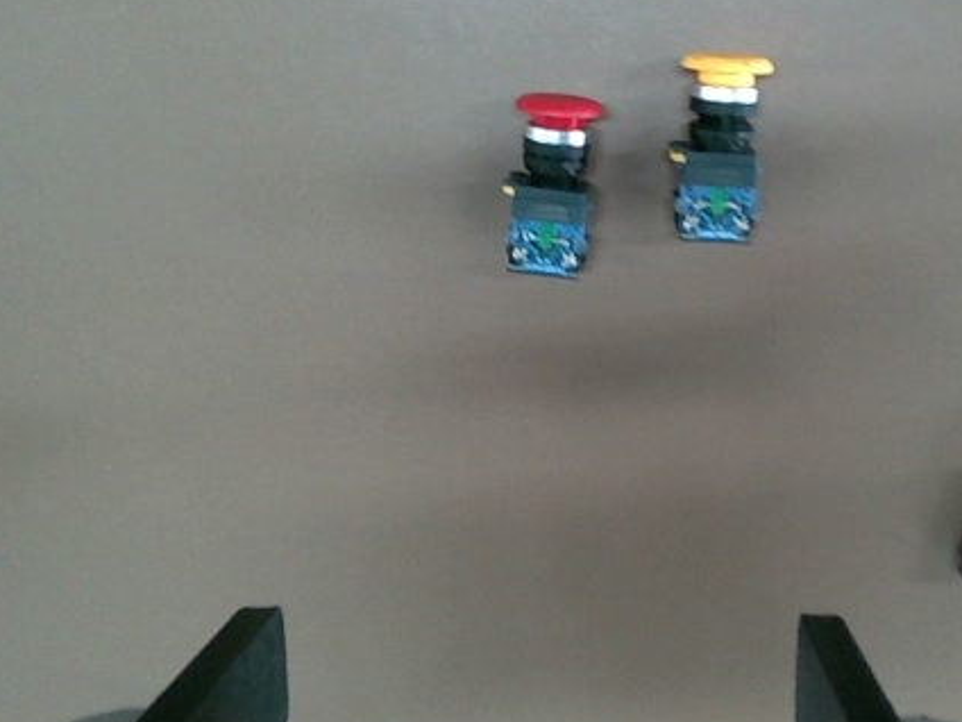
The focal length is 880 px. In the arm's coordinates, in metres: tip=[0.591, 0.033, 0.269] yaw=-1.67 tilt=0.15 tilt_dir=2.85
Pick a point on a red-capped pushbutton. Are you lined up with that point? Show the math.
Red-capped pushbutton: pixel (552, 110)
Going straight down, the gripper lands at: (594, 295)
Error right in the picture: about -0.016 m
Error up in the picture: about 0.089 m
Picture right, in the arm's axes = (cos(yaw), sin(yaw)) = (cos(-1.67), sin(-1.67)) = (-0.099, -0.995)
Picture up, in the arm's axes = (-sin(yaw), cos(yaw)) = (0.995, -0.099)
Move = error right * picture right + error up * picture up = -0.016 * (-0.099, -0.995) + 0.089 * (0.995, -0.099) = (0.090, 0.007) m
New position = tip + move = (0.591, 0.033) + (0.090, 0.007) = (0.681, 0.040) m
Distance to move = sqrt(0.090^2 + 0.007^2) = 0.090 m
Lined up (within 0.02 m)? 0.090 >= 0.02, so no
